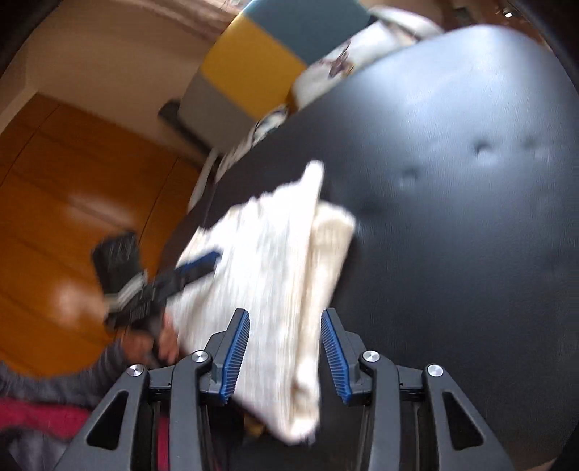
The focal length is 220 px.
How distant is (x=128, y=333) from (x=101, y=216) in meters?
1.411

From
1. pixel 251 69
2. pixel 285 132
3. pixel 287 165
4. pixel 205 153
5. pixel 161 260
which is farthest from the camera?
pixel 205 153

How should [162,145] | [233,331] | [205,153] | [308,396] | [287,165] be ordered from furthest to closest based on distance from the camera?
[162,145], [205,153], [287,165], [308,396], [233,331]

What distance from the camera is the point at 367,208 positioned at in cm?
19.5

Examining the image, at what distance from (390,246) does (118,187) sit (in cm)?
174.9

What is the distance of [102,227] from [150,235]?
0.372 m

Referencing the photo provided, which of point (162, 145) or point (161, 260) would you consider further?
point (162, 145)

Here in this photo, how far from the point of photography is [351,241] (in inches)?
7.71

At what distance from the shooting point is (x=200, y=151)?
1.301 metres

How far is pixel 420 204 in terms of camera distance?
6.03 inches

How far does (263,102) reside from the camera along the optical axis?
922 millimetres

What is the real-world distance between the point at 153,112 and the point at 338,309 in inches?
70.10

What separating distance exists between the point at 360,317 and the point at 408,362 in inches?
2.12

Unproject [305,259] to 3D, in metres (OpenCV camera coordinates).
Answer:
(0.013, 0.020, 0.186)

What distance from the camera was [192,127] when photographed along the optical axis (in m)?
1.141

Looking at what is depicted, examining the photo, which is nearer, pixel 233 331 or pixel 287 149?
pixel 233 331

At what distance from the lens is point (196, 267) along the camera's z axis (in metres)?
0.242

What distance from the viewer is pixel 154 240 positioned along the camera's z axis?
1.376 m

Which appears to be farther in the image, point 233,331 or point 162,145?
point 162,145

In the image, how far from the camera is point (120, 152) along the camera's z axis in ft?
4.227

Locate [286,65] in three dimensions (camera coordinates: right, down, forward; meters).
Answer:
(-0.009, -0.727, 0.749)

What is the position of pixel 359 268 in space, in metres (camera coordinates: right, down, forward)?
(0.058, 0.027, 0.178)

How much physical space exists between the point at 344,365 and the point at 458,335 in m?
0.090
